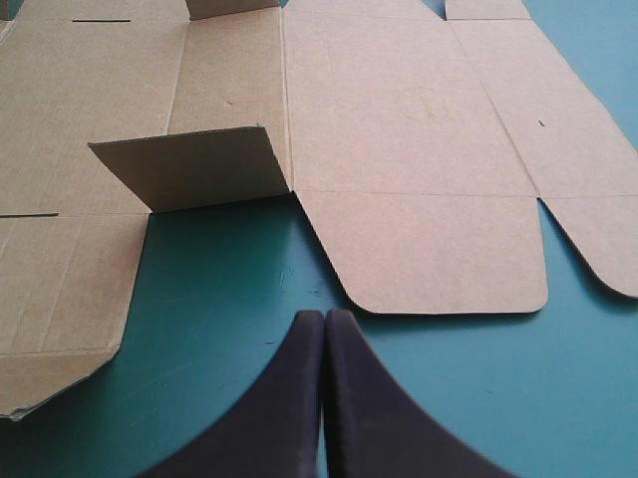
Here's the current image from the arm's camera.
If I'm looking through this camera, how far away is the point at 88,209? 13.4 inches
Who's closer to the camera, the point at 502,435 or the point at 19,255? the point at 502,435
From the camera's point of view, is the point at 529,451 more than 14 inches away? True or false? false
